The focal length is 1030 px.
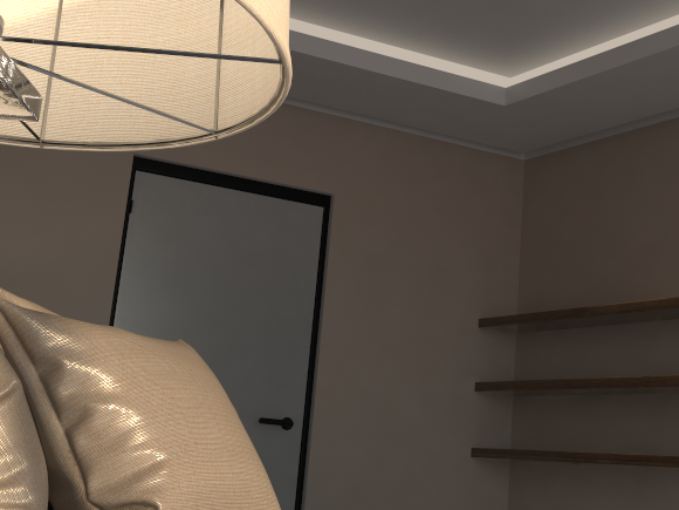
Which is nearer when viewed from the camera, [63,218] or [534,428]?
[63,218]

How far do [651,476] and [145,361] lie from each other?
3.39 meters

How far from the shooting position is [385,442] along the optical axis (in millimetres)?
5008

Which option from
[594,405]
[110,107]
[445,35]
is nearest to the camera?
[110,107]

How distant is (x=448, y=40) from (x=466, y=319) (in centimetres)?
149

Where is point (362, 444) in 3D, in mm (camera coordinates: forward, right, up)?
(4960, 111, -905)

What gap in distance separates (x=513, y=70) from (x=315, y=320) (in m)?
1.53

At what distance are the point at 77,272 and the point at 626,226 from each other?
255 centimetres

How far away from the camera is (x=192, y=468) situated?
1583 mm

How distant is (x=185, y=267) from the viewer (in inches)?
189

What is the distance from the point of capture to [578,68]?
14.6 ft

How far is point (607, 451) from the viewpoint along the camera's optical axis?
187 inches

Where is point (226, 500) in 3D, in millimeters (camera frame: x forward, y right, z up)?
(1647, -177, -385)

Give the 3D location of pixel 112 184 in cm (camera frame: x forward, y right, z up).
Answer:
(467, -102, 32)

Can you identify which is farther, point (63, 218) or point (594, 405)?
point (594, 405)

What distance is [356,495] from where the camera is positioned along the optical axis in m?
4.91

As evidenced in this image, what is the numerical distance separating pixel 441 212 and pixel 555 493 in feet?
4.92

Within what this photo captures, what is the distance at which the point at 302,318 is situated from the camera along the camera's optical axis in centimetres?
499

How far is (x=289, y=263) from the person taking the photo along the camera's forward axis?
501 centimetres

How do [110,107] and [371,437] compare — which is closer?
[110,107]

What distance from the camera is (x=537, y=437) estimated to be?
5132mm

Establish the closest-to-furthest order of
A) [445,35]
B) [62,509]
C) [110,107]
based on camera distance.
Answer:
[110,107] → [62,509] → [445,35]

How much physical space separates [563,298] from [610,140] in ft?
2.71
